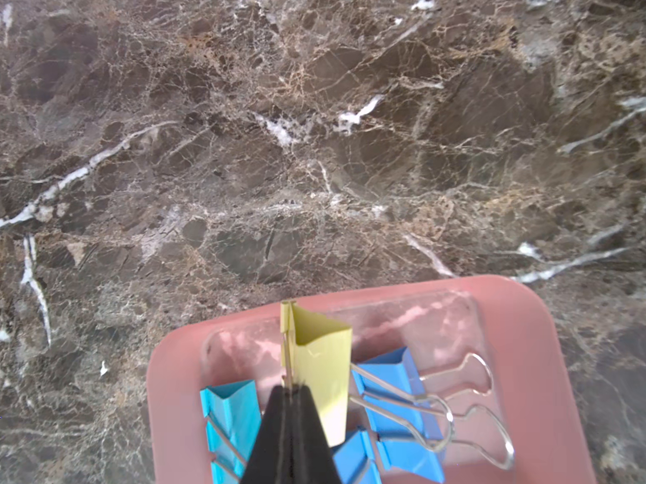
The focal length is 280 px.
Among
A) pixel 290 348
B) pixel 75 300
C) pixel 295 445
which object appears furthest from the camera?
pixel 75 300

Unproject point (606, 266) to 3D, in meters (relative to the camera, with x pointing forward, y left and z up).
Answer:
(0.168, -0.149, -0.012)

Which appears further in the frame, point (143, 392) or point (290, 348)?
point (143, 392)

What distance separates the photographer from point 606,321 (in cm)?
16.7

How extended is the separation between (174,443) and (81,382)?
0.093 meters

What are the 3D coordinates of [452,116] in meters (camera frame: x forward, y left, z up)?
(0.171, -0.073, 0.068)

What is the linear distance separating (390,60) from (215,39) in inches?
4.37

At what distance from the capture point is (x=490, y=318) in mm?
167

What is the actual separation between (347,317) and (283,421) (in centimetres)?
9.6

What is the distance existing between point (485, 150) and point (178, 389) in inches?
8.22

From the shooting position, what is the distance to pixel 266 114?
17.2cm

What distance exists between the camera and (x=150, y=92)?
17.3cm

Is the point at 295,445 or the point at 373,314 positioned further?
the point at 373,314

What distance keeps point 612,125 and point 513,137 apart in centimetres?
4.8

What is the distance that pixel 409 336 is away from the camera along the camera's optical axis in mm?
168

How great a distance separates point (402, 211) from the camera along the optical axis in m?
0.170

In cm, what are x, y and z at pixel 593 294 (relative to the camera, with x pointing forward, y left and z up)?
(16.8, -14.3, -2.6)

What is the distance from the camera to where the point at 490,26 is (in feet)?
0.563

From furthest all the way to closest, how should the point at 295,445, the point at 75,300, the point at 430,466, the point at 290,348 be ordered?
the point at 75,300 > the point at 430,466 > the point at 290,348 > the point at 295,445

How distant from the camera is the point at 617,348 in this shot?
167 mm

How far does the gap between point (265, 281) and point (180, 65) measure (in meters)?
0.144

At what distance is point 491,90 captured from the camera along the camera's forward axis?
0.171m

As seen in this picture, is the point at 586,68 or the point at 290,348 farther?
the point at 586,68
